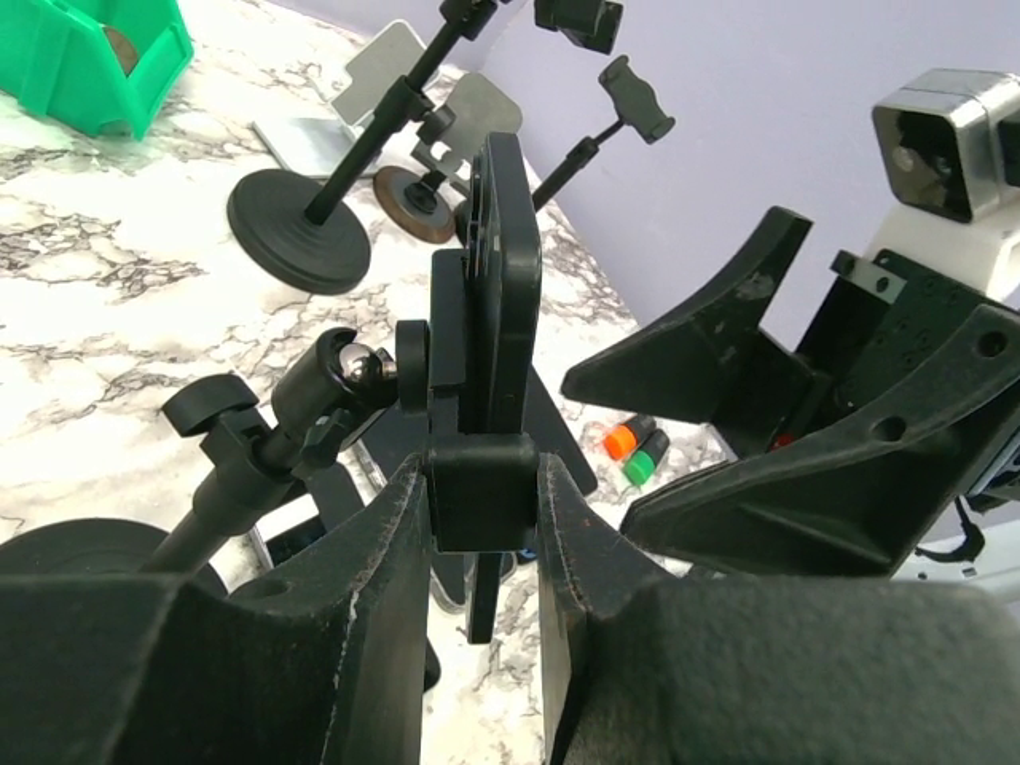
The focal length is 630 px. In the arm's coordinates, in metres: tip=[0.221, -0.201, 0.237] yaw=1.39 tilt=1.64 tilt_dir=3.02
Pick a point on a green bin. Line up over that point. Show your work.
Green bin: at (61, 70)
Spot straight below the gripper: (171, 709)
Offset right in the picture ≈ -0.194 m
Offset up in the picture ≈ 0.295 m
Picture right, in the arm's axes = (cos(yaw), sin(yaw)) = (cos(1.39), sin(1.39)) = (0.180, 0.984)
Picture up, in the arm's axes = (-sin(yaw), cos(yaw)) = (-0.984, 0.180)
Move = offset right · picture right + offset up · picture up = -0.194 · (0.180, 0.984) + 0.295 · (-0.984, 0.180) = (-0.325, -0.138) m
New position = tip + move = (0.221, -0.201) + (-0.325, -0.138) = (-0.104, -0.339) m
Distance to move = √((-0.325)² + (-0.138)²) = 0.353 m
Lined up to begin with (within 0.02 m)? 0.353 ≥ 0.02, so no
